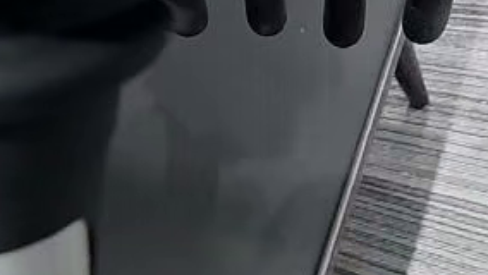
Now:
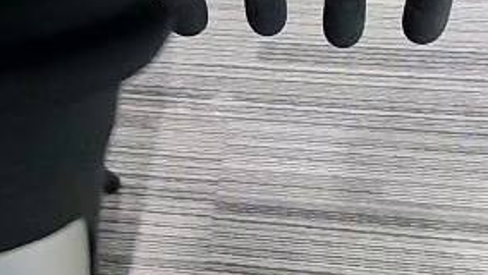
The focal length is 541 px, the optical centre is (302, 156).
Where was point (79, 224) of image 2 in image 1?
on the gripper
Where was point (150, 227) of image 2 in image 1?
[456, 147]
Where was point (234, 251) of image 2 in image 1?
out of view
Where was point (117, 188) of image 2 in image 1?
[426, 105]
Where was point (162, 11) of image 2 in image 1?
on the gripper
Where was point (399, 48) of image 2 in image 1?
out of view
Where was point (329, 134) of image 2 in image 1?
out of view
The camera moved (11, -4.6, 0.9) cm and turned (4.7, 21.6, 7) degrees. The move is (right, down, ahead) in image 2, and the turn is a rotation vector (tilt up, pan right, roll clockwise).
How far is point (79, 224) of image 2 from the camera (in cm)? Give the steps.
In image 1: it moves with the camera, so can't triangulate
Depth by eye ≈ 8.1 cm
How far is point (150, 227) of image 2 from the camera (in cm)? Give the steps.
In image 1: (456, 147)
Lens distortion: small
Corrected for the turn = (456, 147) rotated by (-4.7, -21.6, -7) degrees = (249, 186)
Shift in x = 249 - 150 = 99 px
Pixels from centre = 249 - 302 = -53 px
Depth = (focal length × move right - pixels from centre × move ahead) / shift = (541 × 11 - (-53) × 0.9) / 99 = (5951 - (-47.7)) / 99 = 5998.7 / 99 = 60.6 cm
